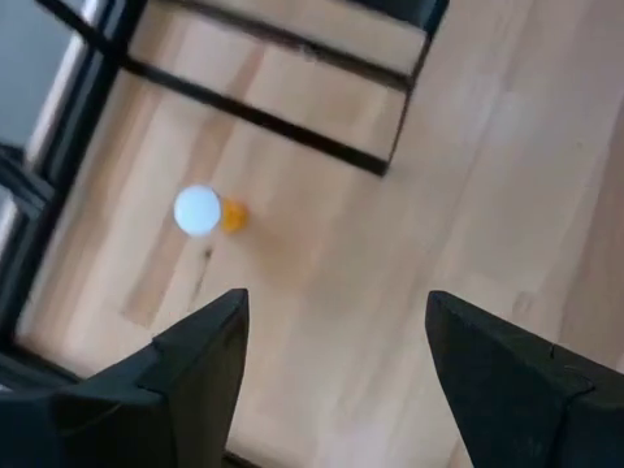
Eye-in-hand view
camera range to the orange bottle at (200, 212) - 225 mm
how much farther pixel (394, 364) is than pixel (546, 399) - 215 mm
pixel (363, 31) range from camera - 286 mm
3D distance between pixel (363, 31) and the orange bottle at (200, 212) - 168 mm
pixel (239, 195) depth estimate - 293 mm
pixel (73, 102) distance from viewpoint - 289 mm
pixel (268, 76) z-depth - 292 mm
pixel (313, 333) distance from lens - 285 mm
